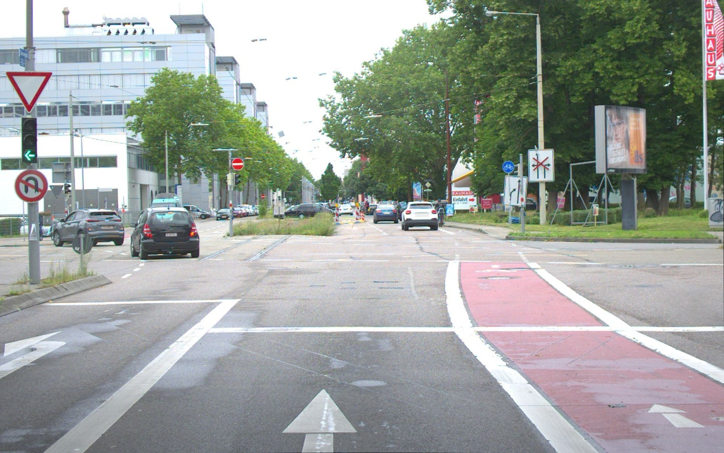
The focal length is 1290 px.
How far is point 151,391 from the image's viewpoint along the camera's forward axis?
10919mm

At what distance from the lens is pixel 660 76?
77833mm

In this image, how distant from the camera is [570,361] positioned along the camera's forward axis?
42.1 feet

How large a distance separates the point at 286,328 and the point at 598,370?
196 inches

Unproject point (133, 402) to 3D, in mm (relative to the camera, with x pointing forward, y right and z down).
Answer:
(10279, -1797, 1426)

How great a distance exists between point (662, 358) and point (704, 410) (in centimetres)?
312

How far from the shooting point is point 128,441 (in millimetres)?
8710

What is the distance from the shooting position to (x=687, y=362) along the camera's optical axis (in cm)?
1262

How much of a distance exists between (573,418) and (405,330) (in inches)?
247

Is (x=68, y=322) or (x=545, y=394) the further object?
(x=68, y=322)

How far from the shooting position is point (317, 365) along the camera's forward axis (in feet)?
40.8

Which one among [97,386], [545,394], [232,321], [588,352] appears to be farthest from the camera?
[232,321]

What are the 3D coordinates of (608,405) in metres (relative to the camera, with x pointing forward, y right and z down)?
(10.02, 1.93, 1.41)

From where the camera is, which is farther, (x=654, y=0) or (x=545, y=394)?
(x=654, y=0)

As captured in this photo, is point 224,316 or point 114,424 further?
point 224,316

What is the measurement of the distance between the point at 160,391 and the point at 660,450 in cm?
446

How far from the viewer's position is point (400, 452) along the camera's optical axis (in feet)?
26.9

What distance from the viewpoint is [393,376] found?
11573 millimetres

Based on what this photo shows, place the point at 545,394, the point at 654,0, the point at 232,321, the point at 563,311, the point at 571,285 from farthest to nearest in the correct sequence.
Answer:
1. the point at 654,0
2. the point at 571,285
3. the point at 563,311
4. the point at 232,321
5. the point at 545,394

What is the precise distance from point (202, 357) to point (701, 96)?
220 feet

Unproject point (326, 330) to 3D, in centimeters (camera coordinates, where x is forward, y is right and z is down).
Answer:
(1578, -41, 132)

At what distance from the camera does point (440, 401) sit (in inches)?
406

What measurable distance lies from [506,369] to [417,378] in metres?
1.06
